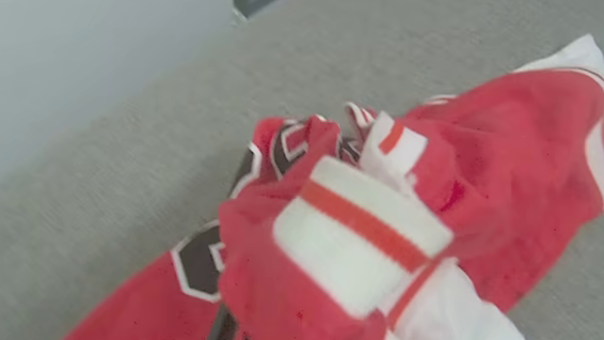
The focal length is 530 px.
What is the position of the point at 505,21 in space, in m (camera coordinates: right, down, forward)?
(0.142, -0.104, 0.384)

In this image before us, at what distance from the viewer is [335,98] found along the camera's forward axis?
0.324 meters

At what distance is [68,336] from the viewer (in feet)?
0.729

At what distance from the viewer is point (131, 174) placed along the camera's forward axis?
0.279 metres

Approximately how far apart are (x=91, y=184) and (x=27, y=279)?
5.8 cm

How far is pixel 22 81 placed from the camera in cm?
42.4

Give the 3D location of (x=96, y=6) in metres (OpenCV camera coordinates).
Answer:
(-0.167, -0.132, 0.423)

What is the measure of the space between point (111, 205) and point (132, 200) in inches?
0.43

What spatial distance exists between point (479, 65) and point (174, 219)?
0.734 feet

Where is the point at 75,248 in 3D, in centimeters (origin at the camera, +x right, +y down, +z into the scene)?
(-11.1, 3.9, 25.1)

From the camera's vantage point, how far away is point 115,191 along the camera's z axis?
271mm

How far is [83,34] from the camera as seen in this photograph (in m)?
0.436

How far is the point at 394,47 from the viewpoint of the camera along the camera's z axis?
35.4 centimetres

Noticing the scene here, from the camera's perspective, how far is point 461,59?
0.356 m

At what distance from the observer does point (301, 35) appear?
13.62 inches
